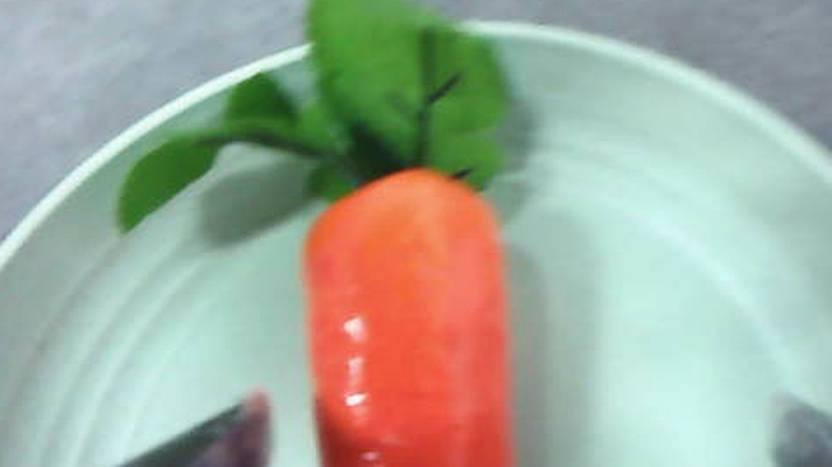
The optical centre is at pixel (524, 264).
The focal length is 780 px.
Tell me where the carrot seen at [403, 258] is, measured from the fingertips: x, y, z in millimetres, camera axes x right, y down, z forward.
(-21, -27, 5)
